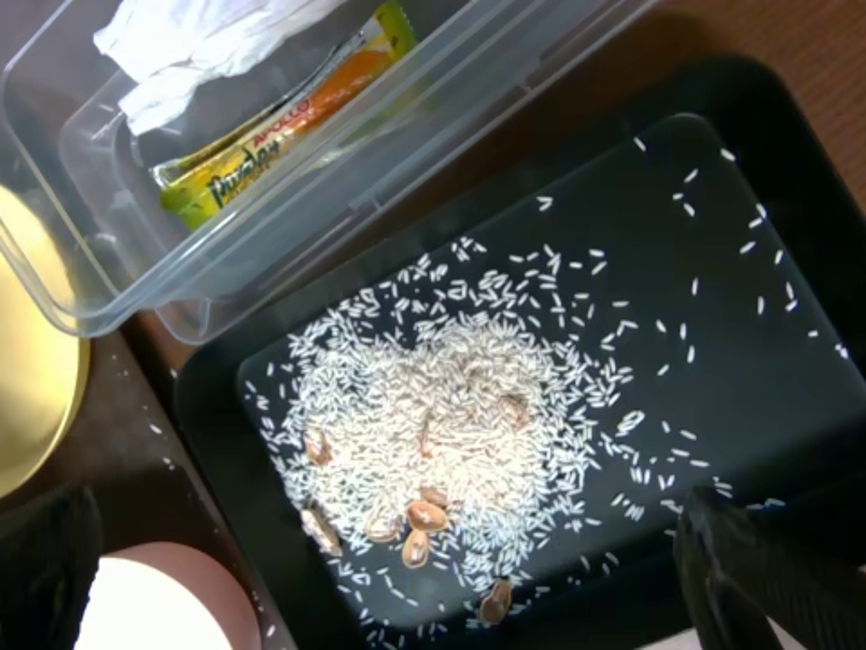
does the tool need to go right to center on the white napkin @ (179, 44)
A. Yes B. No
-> B. No
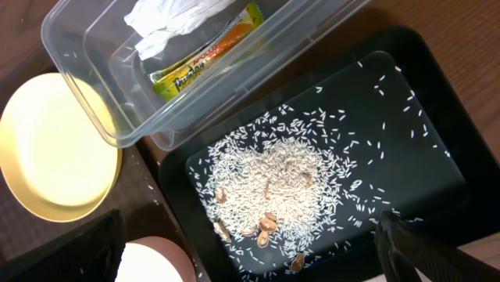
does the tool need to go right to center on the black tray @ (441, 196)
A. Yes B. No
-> A. Yes
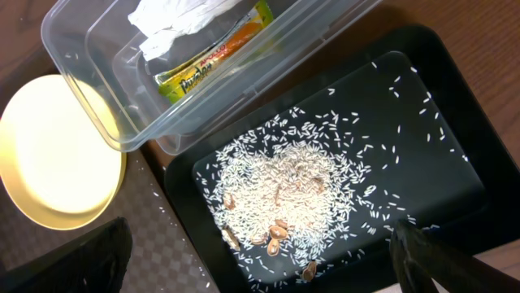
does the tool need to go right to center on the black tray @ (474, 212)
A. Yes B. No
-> A. Yes
